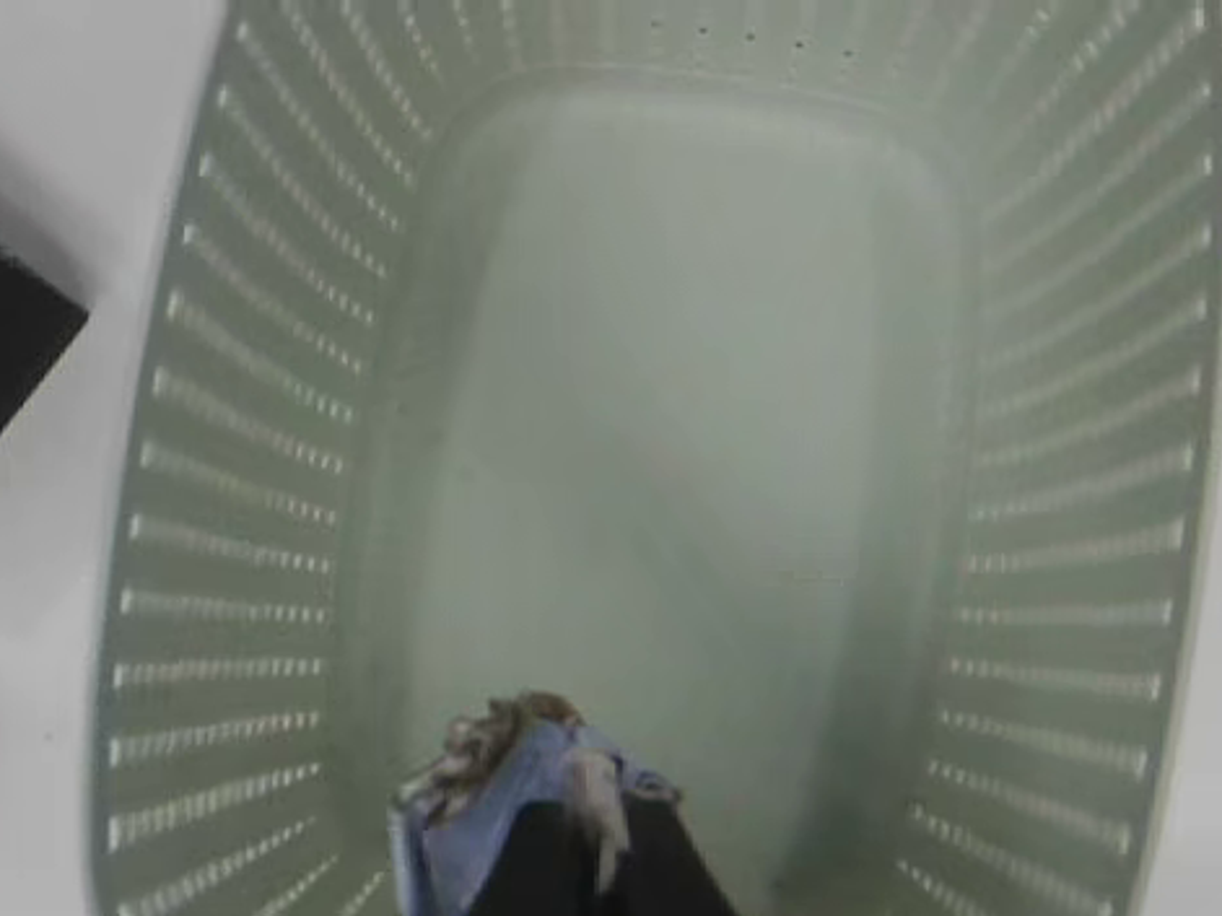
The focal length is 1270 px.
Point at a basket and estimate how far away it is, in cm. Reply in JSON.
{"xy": [725, 374], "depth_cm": 27.7}
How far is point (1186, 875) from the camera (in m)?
0.27
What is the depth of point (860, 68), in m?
0.27
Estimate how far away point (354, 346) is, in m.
0.26
